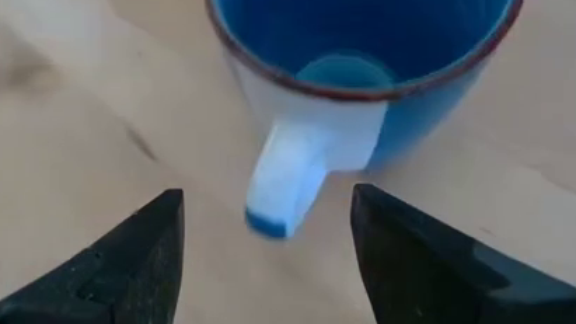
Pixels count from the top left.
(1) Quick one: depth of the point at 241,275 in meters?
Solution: 0.203 m.
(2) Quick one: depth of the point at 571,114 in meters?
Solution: 0.219 m.
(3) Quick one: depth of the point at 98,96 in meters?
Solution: 0.238 m.
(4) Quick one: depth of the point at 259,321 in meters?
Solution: 0.197 m.
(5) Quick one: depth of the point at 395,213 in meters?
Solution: 0.092 m.
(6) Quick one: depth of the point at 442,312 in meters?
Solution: 0.076 m.
